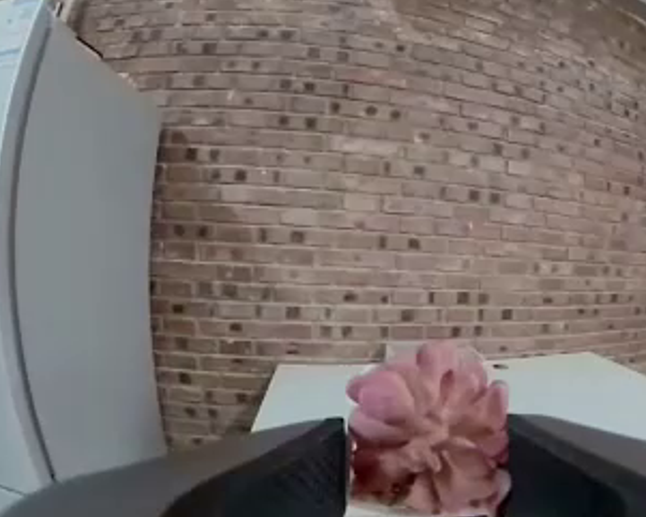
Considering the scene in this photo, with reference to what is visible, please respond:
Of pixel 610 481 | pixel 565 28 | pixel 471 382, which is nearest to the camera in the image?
pixel 610 481

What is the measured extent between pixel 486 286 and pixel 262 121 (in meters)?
0.91

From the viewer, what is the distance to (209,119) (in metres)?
1.00

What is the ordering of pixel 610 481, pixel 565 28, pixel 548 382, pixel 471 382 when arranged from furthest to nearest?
pixel 565 28, pixel 548 382, pixel 471 382, pixel 610 481

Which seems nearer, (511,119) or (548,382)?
(548,382)

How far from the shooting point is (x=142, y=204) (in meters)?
0.91

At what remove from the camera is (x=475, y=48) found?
95.6 centimetres

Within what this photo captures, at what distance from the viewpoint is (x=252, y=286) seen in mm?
1026

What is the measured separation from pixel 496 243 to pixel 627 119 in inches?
36.07

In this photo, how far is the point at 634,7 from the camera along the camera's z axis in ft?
2.95

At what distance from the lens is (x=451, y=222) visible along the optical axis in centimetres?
99.3

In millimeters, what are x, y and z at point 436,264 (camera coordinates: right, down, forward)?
(363, 21, 1002)

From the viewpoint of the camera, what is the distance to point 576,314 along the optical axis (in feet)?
3.25

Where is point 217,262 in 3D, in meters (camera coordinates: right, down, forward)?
(-0.323, 0.013, 1.026)

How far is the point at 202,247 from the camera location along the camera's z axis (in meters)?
1.02

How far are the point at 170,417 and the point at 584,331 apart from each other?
1587 millimetres

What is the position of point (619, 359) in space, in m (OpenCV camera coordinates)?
(1.266, 0.465, 0.992)

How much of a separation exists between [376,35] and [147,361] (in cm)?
124.7

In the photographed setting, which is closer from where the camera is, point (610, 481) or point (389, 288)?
point (610, 481)

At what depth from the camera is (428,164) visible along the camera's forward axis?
98.6 centimetres

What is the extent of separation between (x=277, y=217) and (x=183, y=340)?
49.1cm

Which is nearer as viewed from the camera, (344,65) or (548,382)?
(548,382)

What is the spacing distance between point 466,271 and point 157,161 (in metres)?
1.06
